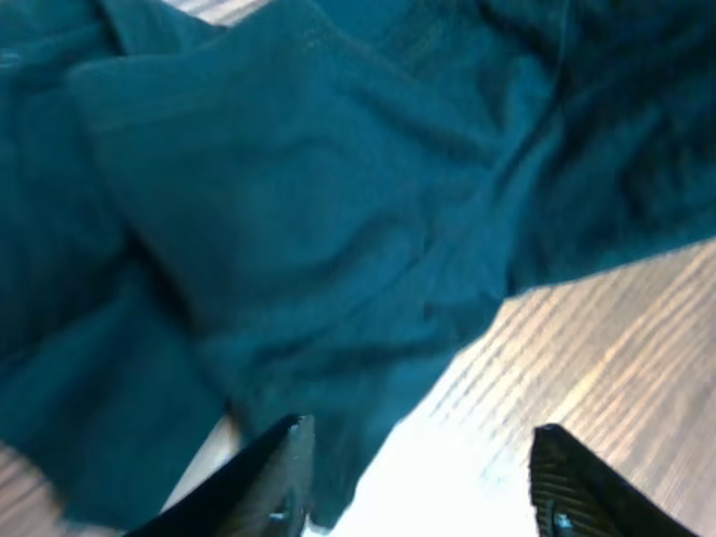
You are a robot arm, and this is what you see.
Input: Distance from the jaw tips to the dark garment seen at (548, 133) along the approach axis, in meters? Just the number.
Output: 0.119
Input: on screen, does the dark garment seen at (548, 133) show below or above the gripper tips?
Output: above
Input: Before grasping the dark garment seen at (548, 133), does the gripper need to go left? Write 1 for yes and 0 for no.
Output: 0
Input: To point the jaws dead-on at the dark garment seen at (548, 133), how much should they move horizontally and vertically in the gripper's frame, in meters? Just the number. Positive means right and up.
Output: 0.048, 0.037
